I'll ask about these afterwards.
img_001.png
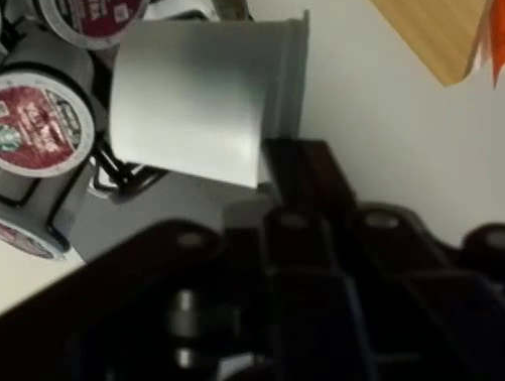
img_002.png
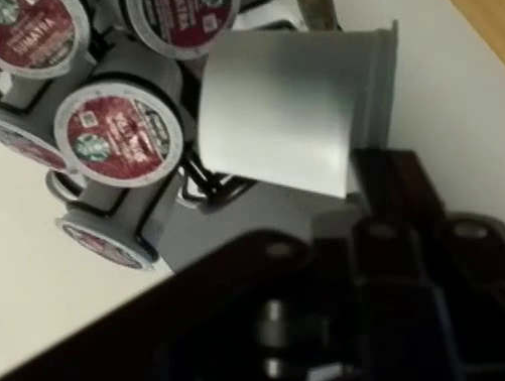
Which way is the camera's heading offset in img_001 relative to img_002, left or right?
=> right
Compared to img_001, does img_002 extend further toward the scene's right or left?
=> left
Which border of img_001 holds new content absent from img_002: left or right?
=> right
